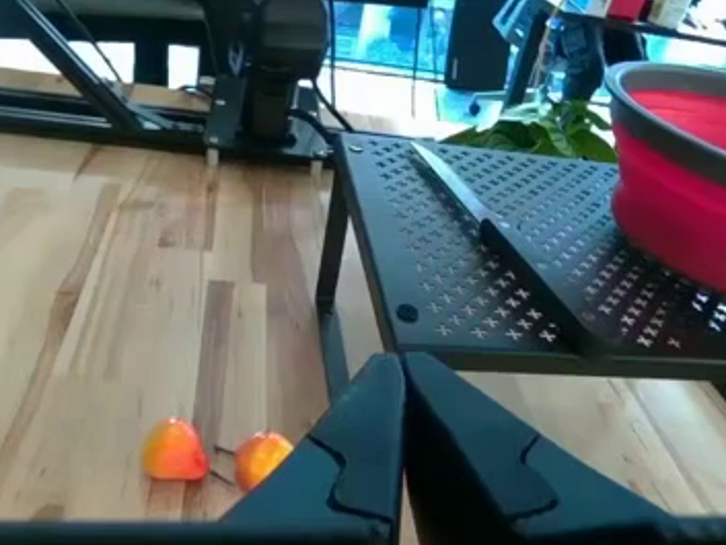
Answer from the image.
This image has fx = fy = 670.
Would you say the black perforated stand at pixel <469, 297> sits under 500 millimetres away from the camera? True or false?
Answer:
true
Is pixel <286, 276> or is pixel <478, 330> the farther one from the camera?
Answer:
Pixel <286, 276> is further.
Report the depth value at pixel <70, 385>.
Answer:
398 millimetres.
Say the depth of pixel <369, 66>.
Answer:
It's about 3651 millimetres away.
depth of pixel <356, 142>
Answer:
The camera is 438 millimetres from pixel <356, 142>.
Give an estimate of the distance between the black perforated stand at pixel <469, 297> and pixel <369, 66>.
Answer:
Around 3531 millimetres, point to point.
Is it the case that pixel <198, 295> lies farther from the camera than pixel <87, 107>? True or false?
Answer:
false
